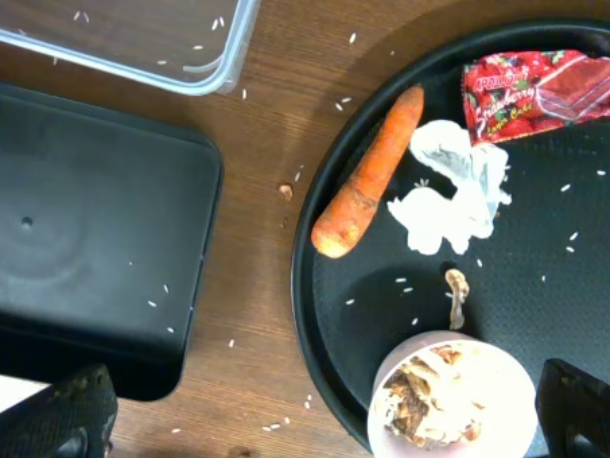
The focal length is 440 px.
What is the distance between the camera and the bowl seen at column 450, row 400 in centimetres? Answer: 32.0 cm
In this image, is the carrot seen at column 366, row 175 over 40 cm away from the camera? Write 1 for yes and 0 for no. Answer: 0
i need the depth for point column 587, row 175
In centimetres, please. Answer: 30.8 cm
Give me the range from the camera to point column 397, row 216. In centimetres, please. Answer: 31.5 cm
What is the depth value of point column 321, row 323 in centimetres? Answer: 33.0 cm
